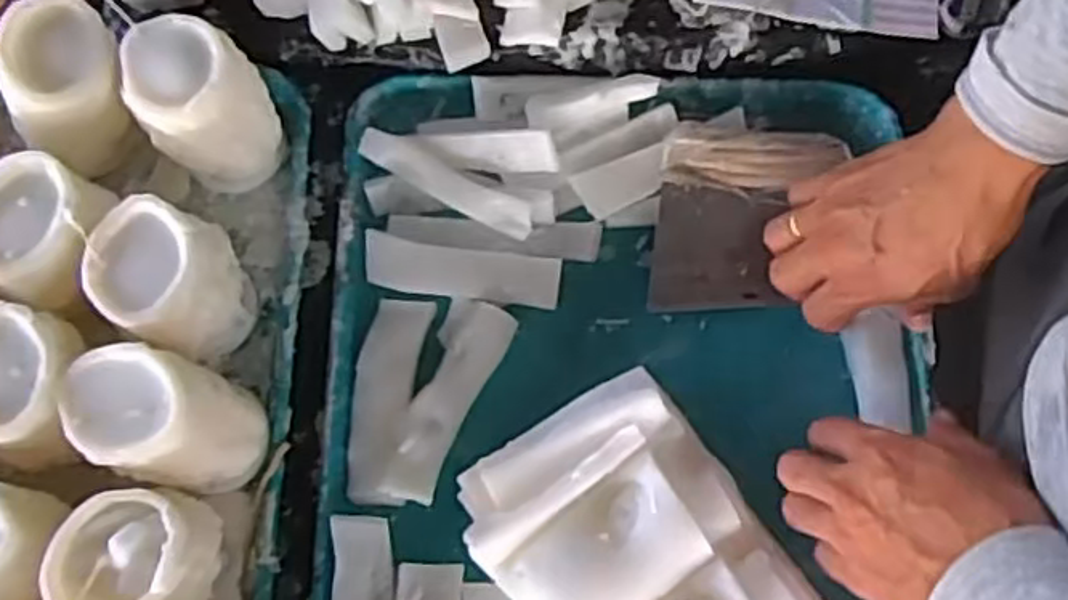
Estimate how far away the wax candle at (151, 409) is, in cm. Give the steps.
Edges: (60, 387), (266, 456)
Physical size ≈ 11.5 cm
Size in pixels = √((266 - 60)² + (456 - 387)²) = 217 px
Focal length ≈ 980 px
Distance from the camera = focal length · physical size / size in pixels = 980 · 11.5 / 217 = 51.9 cm
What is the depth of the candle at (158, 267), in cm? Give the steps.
Edges: (86, 239), (257, 318)
Physical size ≈ 10.4 cm
Size in pixels = √((257 - 86)² + (318 - 239)²) = 188 px
Distance from the camera = focal length · physical size / size in pixels = 980 · 10.4 / 188 = 54.2 cm
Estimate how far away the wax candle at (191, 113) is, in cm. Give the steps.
Edges: (144, 20), (260, 185)
Physical size ≈ 11.7 cm
Size in pixels = √((260 - 144)² + (185 - 20)²) = 202 px
Distance from the camera = focal length · physical size / size in pixels = 980 · 11.7 / 202 = 56.8 cm
